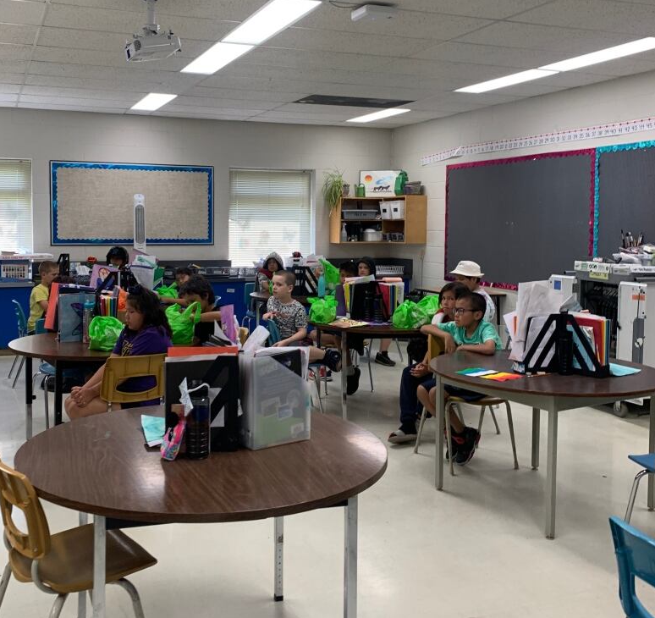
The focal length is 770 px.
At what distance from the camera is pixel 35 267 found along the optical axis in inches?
345

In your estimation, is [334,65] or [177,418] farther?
[334,65]

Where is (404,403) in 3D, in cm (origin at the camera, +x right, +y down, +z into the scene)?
(53, 65, 527)

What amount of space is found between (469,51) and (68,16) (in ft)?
9.32

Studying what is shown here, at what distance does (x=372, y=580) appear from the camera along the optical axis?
3252 mm

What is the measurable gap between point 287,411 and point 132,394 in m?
1.69

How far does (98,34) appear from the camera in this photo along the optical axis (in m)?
5.32

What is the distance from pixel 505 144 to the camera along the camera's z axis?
8258mm

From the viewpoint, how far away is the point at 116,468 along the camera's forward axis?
231 cm

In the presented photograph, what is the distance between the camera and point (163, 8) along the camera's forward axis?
15.2ft

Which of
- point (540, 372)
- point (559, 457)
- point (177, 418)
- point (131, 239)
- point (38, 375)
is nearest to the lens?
point (177, 418)

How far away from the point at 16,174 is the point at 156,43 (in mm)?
5285

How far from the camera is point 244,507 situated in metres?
2.02

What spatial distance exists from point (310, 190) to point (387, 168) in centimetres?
114

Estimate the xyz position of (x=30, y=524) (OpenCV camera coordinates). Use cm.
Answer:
(-84, 60, 216)

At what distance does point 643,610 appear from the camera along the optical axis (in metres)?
1.81

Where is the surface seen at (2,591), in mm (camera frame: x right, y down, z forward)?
(-1049, 910, 2477)

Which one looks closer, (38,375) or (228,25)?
(228,25)

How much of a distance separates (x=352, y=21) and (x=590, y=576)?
11.6ft

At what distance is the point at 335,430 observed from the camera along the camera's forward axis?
271cm

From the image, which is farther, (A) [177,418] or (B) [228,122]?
(B) [228,122]

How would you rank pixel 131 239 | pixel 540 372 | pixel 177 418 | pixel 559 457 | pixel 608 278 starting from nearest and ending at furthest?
1. pixel 177 418
2. pixel 540 372
3. pixel 559 457
4. pixel 608 278
5. pixel 131 239

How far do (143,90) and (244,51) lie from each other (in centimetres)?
213
